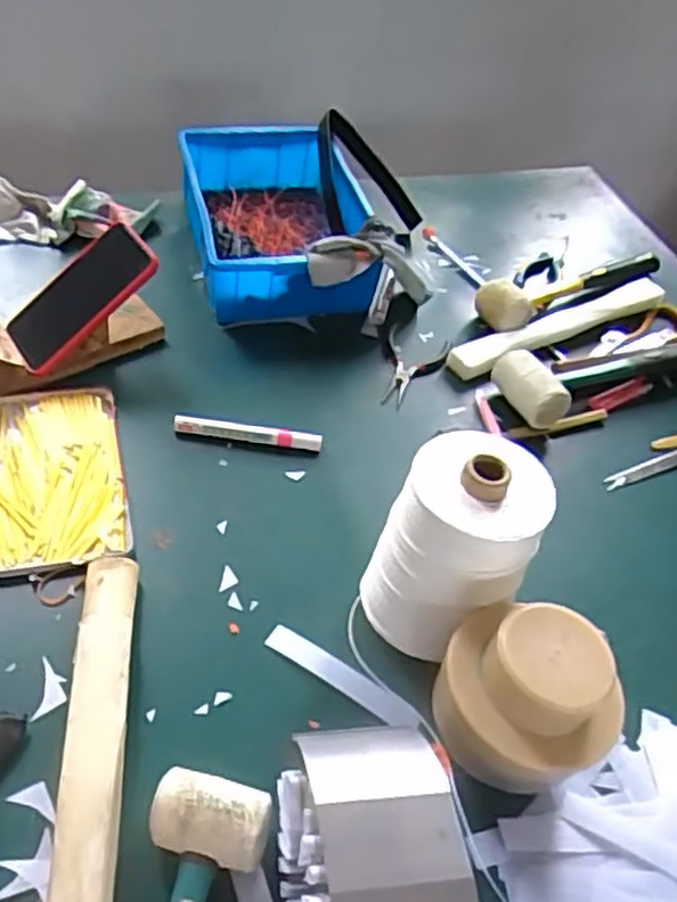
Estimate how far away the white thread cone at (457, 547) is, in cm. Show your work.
Edges: (508, 438), (404, 655)
Actual span parallel to the image plane ≈ 17.6 cm
Apparent span = √((508 − 404)² + (655 − 438)²) = 241 px
Focal length ≈ 760 px
Depth = focal length × actual span ÷ apparent span = 760 × 17.6 ÷ 241 = 55.5 cm
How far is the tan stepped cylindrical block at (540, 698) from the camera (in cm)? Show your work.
Edges: (431, 698), (624, 698)
Actual span parallel to the image plane ≈ 12.9 cm
Apparent span = 624 − 431 = 193 px
Depth = focal length × actual span ÷ apparent span = 760 × 12.9 ÷ 193 = 50.8 cm
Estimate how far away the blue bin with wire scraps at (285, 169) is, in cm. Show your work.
Edges: (185, 211), (372, 211)
Actual span parallel to the image plane ≈ 22.5 cm
Apparent span = 372 − 185 = 187 px
Depth = focal length × actual span ÷ apparent span = 760 × 22.5 ÷ 187 = 91.4 cm
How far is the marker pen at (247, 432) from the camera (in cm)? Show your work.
Edges: (173, 423), (322, 444)
Actual span parallel to the image plane ≈ 14.4 cm
Apparent span = √((322 − 173)² + (444 − 423)²) = 150 px
Depth = focal length × actual span ÷ apparent span = 760 × 14.4 ÷ 150 = 73.0 cm
